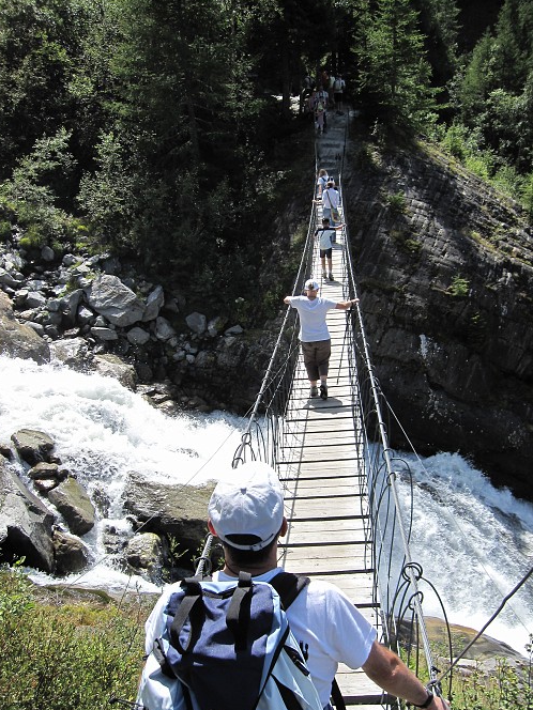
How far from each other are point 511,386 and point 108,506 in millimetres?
7816

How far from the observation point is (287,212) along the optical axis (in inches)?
496

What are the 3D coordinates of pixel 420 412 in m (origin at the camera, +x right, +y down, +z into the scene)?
(2.81, 1.05, 10.84)

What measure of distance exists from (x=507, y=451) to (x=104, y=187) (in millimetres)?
9562

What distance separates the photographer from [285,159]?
13.7 m

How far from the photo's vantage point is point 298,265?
11.6 metres

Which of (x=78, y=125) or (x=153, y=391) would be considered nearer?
(x=153, y=391)

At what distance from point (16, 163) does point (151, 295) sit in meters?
5.14

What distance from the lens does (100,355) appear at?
34.4 feet

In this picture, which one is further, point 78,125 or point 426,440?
point 78,125

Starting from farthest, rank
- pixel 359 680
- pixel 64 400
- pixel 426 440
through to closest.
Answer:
pixel 426 440 → pixel 64 400 → pixel 359 680

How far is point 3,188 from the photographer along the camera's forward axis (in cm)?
1241

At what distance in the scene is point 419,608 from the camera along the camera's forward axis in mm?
2444

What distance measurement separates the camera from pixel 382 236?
11758mm

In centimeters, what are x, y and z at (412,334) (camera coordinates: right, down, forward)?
(274, -39, 1116)

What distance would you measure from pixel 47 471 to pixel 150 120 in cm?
813

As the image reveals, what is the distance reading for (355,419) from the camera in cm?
563

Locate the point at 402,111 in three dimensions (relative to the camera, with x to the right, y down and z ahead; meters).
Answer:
(3.09, -5.51, 13.48)

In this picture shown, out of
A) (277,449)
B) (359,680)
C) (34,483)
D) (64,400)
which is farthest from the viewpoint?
(64,400)

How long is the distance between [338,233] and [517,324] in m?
3.90

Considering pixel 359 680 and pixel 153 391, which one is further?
pixel 153 391

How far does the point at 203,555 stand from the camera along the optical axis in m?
2.51

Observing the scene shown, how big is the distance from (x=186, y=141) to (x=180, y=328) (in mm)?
4640
